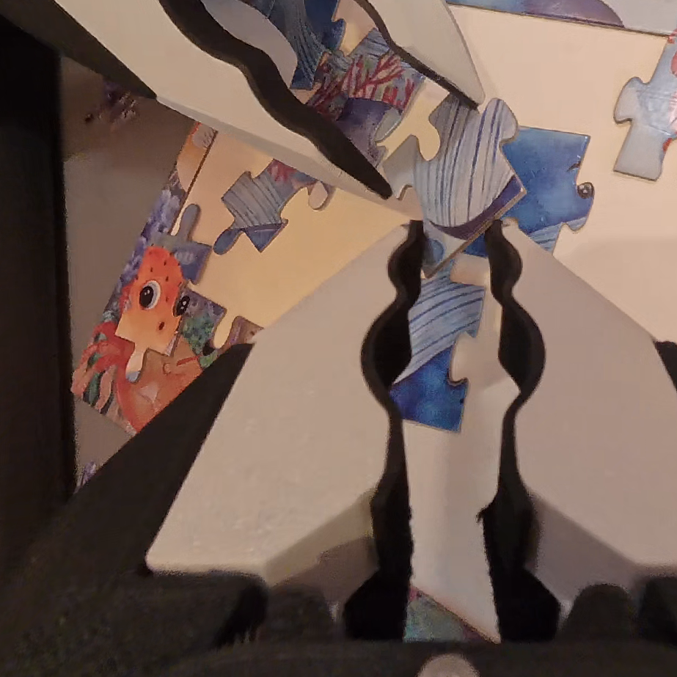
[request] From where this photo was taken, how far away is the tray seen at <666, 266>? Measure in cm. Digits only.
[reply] 15.5
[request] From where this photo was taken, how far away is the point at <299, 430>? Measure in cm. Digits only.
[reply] 8.2
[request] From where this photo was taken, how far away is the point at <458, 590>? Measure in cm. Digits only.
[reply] 17.8
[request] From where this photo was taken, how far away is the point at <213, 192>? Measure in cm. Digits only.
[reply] 26.2
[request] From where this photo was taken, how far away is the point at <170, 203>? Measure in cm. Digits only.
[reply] 27.5
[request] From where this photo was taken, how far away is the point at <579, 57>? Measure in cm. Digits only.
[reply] 17.7
